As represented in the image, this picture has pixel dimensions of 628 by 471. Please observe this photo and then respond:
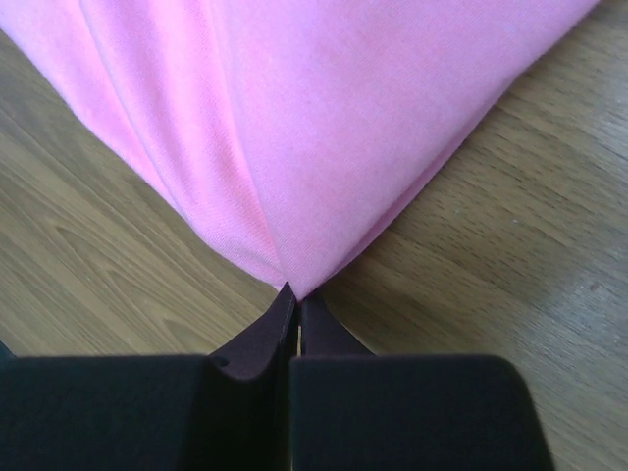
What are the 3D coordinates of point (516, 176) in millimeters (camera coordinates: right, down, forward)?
(55, -17, 105)

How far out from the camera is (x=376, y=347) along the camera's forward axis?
14.8 centimetres

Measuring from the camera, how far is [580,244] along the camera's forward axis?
0.340ft

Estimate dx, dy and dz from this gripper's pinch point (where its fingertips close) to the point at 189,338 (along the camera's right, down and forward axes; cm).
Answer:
(-6.1, 3.3, 5.4)

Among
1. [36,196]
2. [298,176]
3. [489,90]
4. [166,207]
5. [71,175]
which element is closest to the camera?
[489,90]

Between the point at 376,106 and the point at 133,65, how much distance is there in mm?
86

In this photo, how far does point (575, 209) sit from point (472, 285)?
1.42 inches

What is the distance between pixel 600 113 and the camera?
3.63 inches

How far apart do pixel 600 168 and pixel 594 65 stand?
0.025 meters

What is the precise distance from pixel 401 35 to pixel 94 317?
0.242m

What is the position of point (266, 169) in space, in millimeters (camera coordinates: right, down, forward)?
(-16, -21, 121)

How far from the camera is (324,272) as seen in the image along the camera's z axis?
12.2cm

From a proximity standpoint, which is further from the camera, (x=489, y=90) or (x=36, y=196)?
(x=36, y=196)

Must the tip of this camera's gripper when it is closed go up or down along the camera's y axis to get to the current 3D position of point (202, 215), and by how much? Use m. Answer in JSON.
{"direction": "up", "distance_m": 0.028}

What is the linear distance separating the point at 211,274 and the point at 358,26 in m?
0.122

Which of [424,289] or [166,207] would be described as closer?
[424,289]

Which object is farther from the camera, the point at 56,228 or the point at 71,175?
the point at 56,228

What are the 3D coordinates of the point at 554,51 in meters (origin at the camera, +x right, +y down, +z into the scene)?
(0.058, -0.045, 0.092)

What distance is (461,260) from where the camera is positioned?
12.1 cm

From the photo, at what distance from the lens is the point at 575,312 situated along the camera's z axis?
0.110m

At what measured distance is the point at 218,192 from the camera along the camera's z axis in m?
0.133

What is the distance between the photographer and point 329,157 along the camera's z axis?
0.113m

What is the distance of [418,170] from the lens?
4.25 inches

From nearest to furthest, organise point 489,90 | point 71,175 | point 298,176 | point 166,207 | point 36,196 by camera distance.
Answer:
1. point 489,90
2. point 298,176
3. point 166,207
4. point 71,175
5. point 36,196

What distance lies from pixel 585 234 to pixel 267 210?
91 millimetres

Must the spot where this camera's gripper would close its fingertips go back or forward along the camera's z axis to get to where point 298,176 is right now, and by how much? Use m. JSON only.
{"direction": "back", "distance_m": 0.032}

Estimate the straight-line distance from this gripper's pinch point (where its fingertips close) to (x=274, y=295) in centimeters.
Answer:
2.0
